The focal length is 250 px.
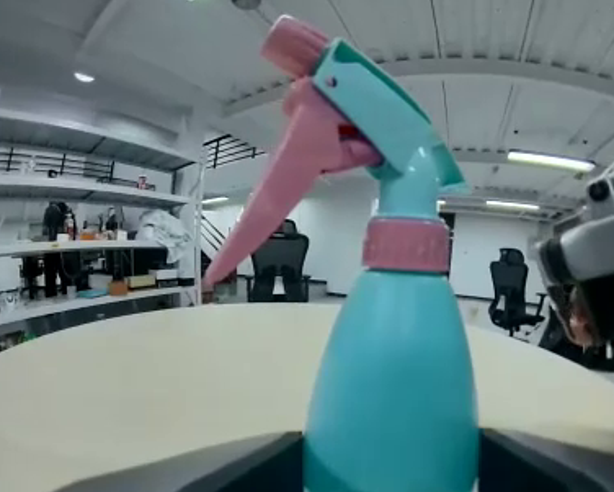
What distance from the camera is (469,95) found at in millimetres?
2296

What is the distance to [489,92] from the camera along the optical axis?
211.6 cm

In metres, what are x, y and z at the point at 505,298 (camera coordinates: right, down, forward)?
(2.005, 0.451, 1.947)

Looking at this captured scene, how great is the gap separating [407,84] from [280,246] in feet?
7.191

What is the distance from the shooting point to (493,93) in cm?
211.1

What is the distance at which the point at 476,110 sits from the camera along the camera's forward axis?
8.167 feet

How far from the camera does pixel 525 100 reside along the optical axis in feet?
6.465

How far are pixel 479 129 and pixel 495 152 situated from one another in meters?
0.723

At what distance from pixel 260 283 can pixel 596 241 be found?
230.0 cm

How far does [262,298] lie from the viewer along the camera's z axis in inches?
87.57

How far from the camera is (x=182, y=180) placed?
2.948m

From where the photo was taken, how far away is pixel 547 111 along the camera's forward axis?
6.369 feet

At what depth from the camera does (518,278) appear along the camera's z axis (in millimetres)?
1837

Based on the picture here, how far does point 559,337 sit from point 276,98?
3.550 meters

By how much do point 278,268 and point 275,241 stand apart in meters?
0.252

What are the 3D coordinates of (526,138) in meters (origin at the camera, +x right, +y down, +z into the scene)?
(2.857, -1.748, 2.577)

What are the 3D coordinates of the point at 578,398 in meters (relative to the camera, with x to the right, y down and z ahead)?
(0.309, 0.163, 0.134)
